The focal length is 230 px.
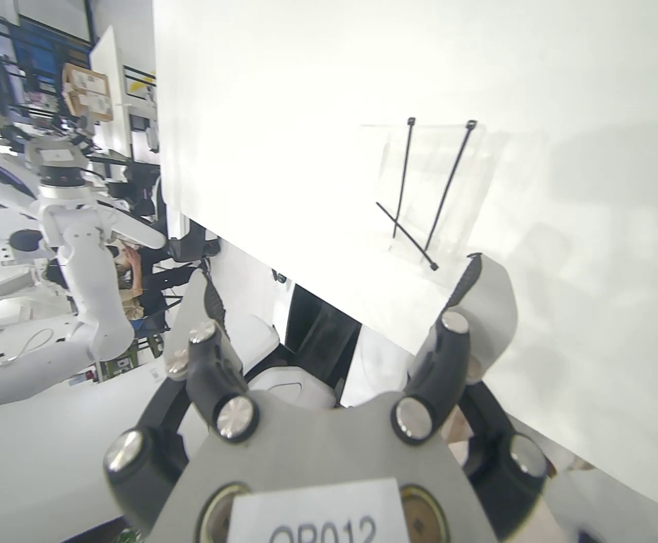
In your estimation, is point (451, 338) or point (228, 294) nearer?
point (451, 338)

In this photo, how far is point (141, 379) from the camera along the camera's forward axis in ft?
1.326

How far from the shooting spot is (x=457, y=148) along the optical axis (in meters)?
0.182

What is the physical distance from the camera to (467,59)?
0.559 ft

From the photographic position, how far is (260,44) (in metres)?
0.321

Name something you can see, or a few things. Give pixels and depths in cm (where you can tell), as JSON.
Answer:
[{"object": "table", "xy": [308, 103], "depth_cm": 28.3}, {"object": "clear sheet", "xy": [426, 165]}]

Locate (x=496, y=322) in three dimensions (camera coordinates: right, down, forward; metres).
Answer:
(0.054, 0.024, 0.081)

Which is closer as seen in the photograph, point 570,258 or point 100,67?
point 570,258

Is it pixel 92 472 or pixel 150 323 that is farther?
pixel 150 323

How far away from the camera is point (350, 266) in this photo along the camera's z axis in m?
0.270

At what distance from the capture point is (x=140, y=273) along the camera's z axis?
1.586 m

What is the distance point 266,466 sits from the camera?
0.051 m

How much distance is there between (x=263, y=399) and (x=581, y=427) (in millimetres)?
213

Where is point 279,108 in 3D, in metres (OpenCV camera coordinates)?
(-0.091, -0.205, 0.319)

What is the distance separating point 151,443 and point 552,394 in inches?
8.83

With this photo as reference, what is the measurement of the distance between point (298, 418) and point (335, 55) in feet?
1.042

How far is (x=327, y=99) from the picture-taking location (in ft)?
0.864

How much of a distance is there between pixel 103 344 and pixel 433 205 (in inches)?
32.75
